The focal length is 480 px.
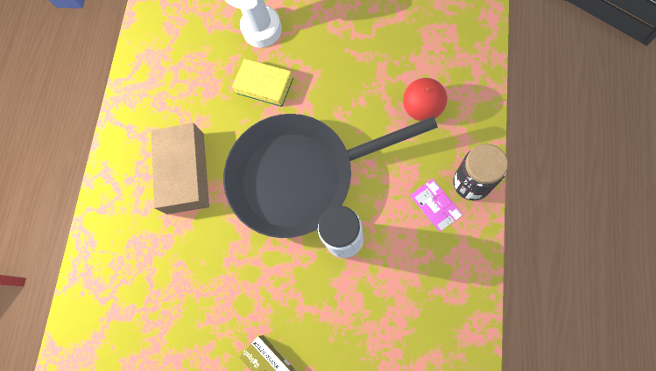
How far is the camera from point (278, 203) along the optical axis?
90.7cm

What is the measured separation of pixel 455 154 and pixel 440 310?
28.8cm

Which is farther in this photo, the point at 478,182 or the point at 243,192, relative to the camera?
the point at 243,192

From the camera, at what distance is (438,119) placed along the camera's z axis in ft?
3.030

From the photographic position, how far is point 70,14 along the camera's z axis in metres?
2.004

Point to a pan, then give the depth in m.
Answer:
(295, 171), 0.919 m

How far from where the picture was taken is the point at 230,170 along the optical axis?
2.956 ft

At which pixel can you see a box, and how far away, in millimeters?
(179,169), 885 millimeters

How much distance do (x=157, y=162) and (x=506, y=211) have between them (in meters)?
1.185

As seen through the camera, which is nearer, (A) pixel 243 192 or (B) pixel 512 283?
(A) pixel 243 192

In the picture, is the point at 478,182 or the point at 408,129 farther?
the point at 408,129

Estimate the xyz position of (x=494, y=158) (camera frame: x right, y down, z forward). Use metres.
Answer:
(0.265, -0.043, 0.764)

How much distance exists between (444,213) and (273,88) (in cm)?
40.6

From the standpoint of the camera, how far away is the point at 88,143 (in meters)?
1.837

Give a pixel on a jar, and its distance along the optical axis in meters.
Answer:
(341, 231), 0.740 meters

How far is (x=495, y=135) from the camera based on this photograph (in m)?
0.905

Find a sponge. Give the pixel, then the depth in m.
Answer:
(263,82), 0.944 m

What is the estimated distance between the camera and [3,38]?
2007 millimetres

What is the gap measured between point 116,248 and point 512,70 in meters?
1.471

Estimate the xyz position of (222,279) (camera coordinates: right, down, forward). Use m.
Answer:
(-0.196, 0.175, 0.884)

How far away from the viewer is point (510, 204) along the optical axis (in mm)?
1626
